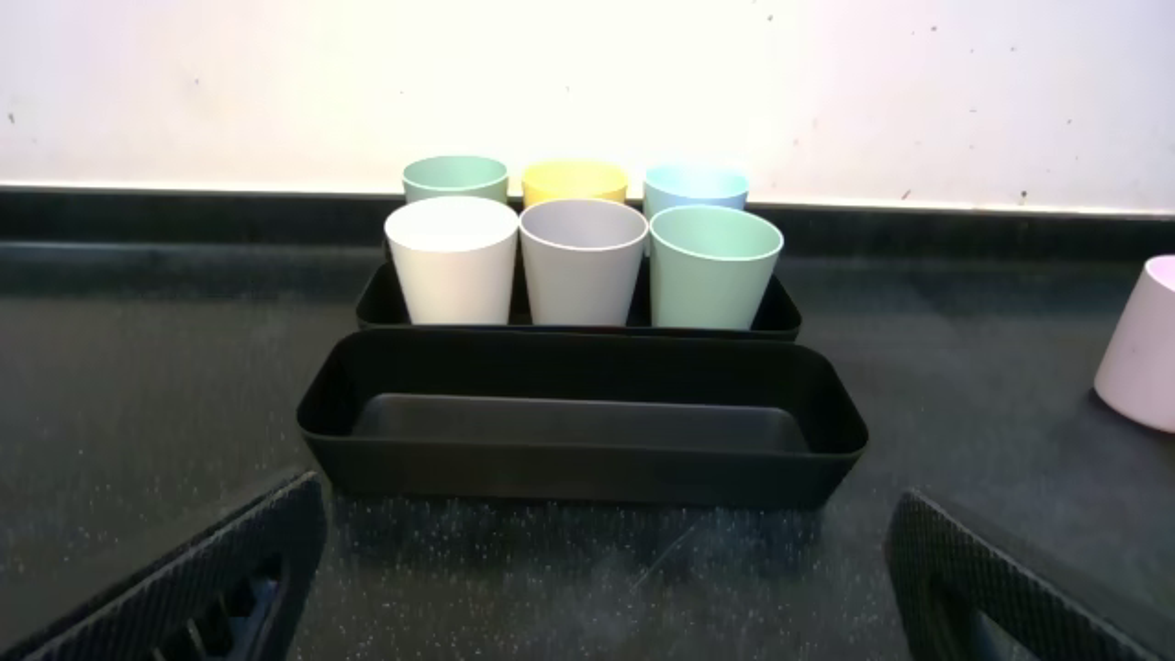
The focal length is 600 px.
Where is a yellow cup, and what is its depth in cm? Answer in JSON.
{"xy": [557, 180], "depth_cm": 43.1}
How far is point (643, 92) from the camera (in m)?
0.503
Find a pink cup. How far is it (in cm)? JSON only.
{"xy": [1135, 373], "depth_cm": 35.6}
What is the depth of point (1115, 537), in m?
0.282
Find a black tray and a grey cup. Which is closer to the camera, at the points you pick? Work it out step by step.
Black tray: pixel (450, 412), depth ≈ 33.8 cm
Grey cup: pixel (581, 232), depth ≈ 37.6 cm
Depths: 33.8 < 37.6
Answer: black tray
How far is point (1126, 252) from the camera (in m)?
0.546
